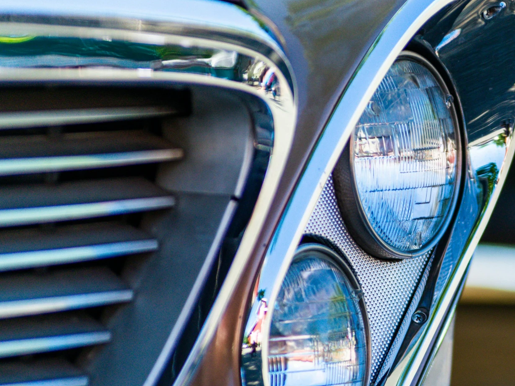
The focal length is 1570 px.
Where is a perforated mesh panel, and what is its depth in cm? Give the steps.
Location: (371, 274)
Edges: (324, 186), (397, 326)
Span in pixels = √((397 - 324)² + (326 - 186)²) = 158 px
Actual span ≈ 11.3 cm
Depth = focal length × actual span / span in pixels = 1570 × 11.3 / 158 = 112.3 cm
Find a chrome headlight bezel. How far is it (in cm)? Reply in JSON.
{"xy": [461, 226], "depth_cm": 116.5}
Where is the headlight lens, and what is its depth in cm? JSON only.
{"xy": [318, 351], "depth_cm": 104.9}
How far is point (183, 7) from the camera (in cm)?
93.3
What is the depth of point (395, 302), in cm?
113.8
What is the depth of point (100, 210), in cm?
98.9
